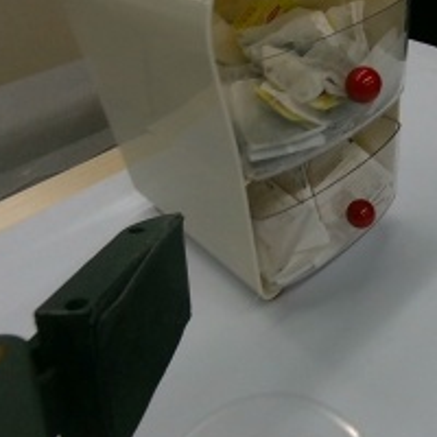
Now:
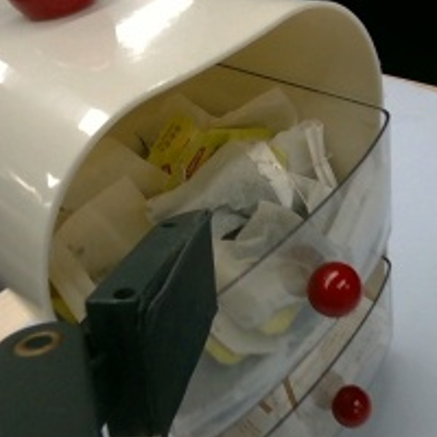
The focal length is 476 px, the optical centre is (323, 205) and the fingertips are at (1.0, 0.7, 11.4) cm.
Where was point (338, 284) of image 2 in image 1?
[365, 78]
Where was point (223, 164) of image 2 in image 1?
[292, 19]
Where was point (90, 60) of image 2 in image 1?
out of view
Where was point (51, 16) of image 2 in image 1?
out of view
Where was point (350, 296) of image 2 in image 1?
[373, 88]
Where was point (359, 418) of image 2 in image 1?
[366, 220]
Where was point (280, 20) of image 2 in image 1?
out of view
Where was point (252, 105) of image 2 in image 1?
out of view
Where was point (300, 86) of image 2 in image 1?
out of view
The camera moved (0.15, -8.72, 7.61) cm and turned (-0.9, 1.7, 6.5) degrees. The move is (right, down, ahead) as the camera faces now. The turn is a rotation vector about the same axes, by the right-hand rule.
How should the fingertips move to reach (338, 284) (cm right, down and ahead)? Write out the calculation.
In image 1: (365, 78)
Lens distortion: small
With the camera's turn undone = (365, 78) rotated by (0.9, -1.7, -6.5) degrees = (336, 67)
Parallax in y = 67 - 284 = -217 px
Pixels from centre = 67 - 205 = -138 px
Depth = (focal length * move down - pixels from centre * move ahead) / parallax = (476 * (-8.72) - (-138) * 7.61) / (-217) = (-4150.72 - (-1050.18)) / (-217) = -3100.54 / (-217) = 14.3 cm
Right of the camera = (x - centre x) * depth / focal length = (338 - 323) * 14.3 / 476 = 0.5 cm
Down from the camera = (y - centre y) * depth / focal length = (284 - 205) * 14.3 / 476 = 2.4 cm
Offset = (right, down, depth) - fingertips = (0.5, 2.4, 14.3) - (1.0, 0.7, 11.4) = (-0.5, 1.7, 2.9) cm
Would closing now pinch that exact spot? no
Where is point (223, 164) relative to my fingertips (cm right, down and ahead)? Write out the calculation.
In image 1: (292, 19)
Lens distortion: small
With the camera's turn undone = (292, 19) rotated by (0.9, -1.7, -6.5) degrees = (256, 15)
Parallax in y = 15 - 164 = -149 px
Pixels from centre = 15 - 205 = -190 px
Depth = (focal length * move down - pixels from centre * move ahead) / parallax = (476 * (-8.72) - (-190) * 7.61) / (-149) = (-4150.72 - (-1445.9)) / (-149) = -2704.82 / (-149) = 18.2 cm
Right of the camera = (x - centre x) * depth / focal length = (223 - 323) * 18.2 / 476 = -3.8 cm
Down from the camera = (y - centre y) * depth / focal length = (164 - 205) * 18.2 / 476 = -1.6 cm
Offset = (right, down, depth) - fingertips = (-3.8, -1.6, 18.2) - (1.0, 0.7, 11.4) = (-4.8, -2.3, 6.8) cm
Would closing now pinch that exact spot? no
